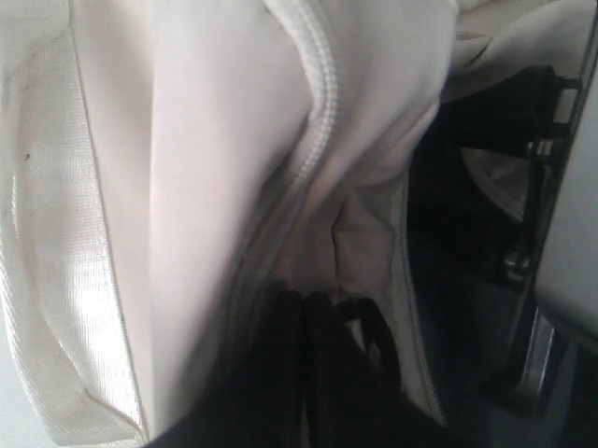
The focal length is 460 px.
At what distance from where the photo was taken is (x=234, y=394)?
0.073m

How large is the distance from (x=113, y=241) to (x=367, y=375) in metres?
0.114

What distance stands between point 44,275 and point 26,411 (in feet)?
0.194

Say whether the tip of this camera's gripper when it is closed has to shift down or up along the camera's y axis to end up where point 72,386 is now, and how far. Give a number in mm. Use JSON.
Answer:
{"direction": "down", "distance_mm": 33}

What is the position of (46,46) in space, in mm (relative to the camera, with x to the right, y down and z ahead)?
(-82, -51, 151)

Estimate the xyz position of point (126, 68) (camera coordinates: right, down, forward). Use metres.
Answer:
(-0.058, -0.046, 0.158)

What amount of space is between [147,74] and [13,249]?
7.3 centimetres

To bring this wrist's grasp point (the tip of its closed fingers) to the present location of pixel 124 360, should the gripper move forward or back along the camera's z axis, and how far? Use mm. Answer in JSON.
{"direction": "forward", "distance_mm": 45}

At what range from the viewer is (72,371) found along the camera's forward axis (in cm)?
16.4

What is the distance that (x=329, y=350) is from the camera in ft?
0.285

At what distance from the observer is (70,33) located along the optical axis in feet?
0.507

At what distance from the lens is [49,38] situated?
0.498ft

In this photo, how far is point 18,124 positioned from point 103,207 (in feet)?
0.122

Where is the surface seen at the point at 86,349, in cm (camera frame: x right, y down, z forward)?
(-7.5, 5.2, 16.4)

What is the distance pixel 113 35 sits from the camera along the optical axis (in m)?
0.157

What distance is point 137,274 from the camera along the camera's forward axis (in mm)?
165

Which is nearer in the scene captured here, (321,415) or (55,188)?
(321,415)

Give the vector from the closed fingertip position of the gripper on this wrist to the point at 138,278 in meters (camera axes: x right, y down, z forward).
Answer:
(-0.059, -0.005, 0.046)

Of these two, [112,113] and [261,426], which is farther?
[112,113]

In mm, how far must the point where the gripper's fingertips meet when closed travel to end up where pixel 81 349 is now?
92

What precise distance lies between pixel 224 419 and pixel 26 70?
136 millimetres

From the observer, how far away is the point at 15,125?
5.92 inches

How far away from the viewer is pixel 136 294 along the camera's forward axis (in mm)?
166

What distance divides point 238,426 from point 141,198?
115 mm
